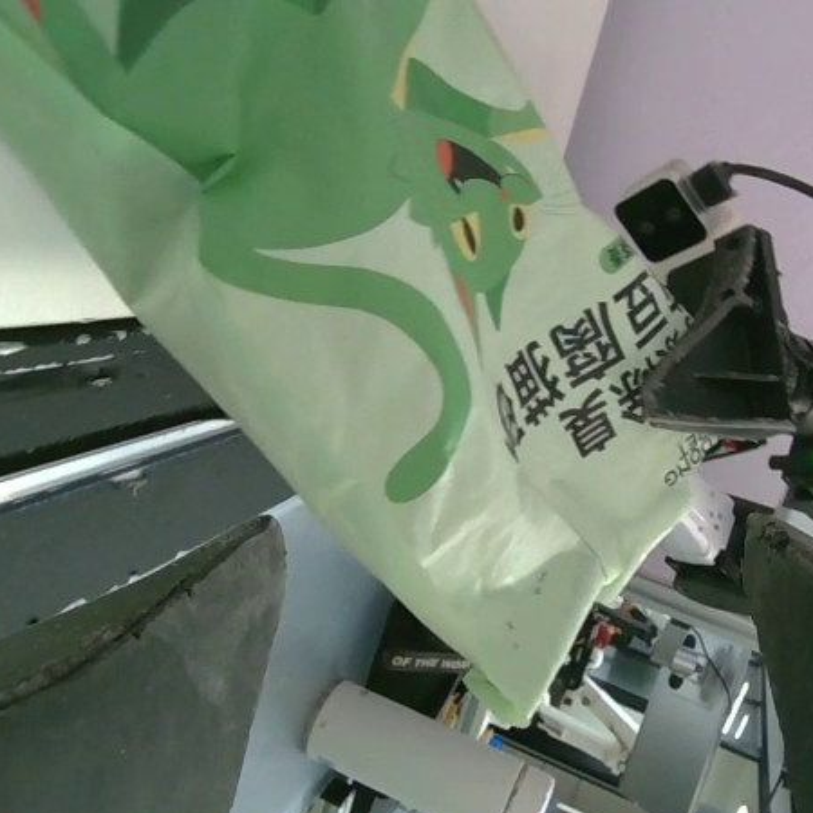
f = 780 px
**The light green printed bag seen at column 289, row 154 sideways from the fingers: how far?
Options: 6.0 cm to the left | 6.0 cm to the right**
6.0 cm to the left

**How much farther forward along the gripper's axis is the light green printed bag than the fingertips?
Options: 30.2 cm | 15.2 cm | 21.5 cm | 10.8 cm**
10.8 cm

